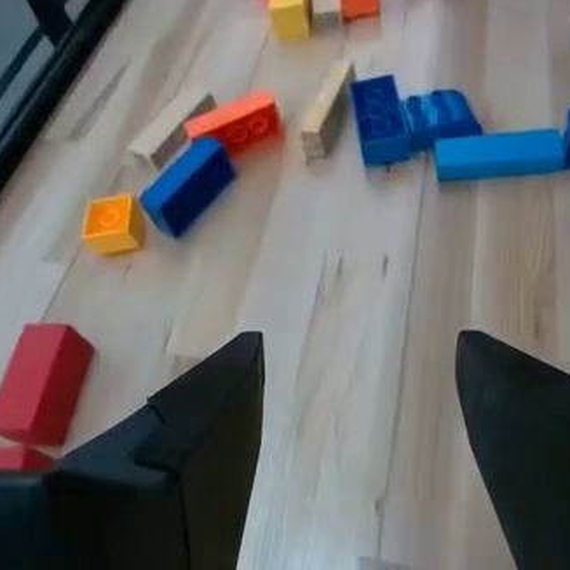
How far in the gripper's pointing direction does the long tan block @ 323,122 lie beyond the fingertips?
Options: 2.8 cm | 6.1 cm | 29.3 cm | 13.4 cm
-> 29.3 cm
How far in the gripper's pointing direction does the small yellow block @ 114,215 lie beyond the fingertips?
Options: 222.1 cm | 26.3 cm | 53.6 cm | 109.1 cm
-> 26.3 cm
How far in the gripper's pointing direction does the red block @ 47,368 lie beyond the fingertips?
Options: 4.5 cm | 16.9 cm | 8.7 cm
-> 16.9 cm
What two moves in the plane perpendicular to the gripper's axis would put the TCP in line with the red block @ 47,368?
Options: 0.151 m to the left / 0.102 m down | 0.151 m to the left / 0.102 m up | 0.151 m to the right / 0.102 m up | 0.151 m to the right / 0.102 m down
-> 0.151 m to the left / 0.102 m down
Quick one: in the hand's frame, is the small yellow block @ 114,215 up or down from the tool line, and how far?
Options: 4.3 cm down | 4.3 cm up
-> 4.3 cm down
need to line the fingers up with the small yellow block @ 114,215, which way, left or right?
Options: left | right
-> left
